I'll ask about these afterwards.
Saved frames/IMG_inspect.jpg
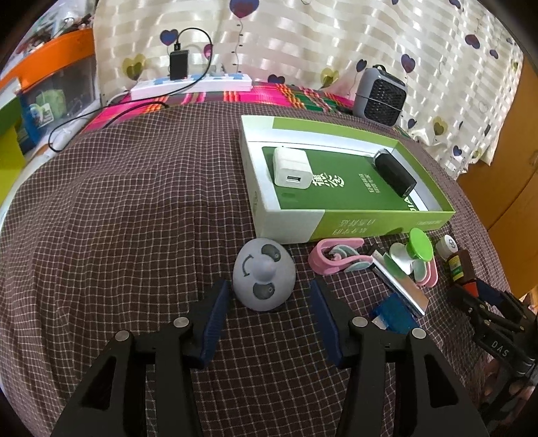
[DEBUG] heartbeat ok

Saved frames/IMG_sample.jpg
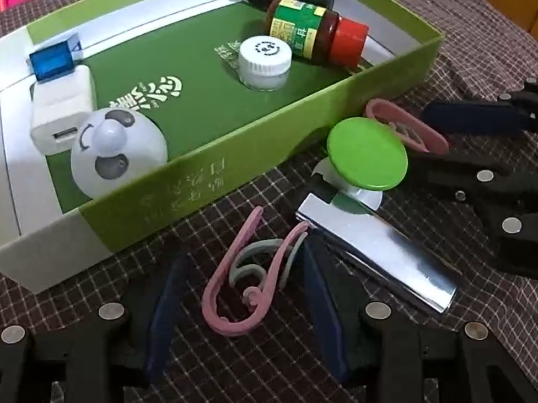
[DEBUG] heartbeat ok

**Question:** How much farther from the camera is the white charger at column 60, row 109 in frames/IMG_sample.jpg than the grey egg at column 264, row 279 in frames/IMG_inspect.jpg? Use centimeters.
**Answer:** 2.1 centimetres

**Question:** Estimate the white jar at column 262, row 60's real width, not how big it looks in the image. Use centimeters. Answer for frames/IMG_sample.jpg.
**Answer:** 2.6 centimetres

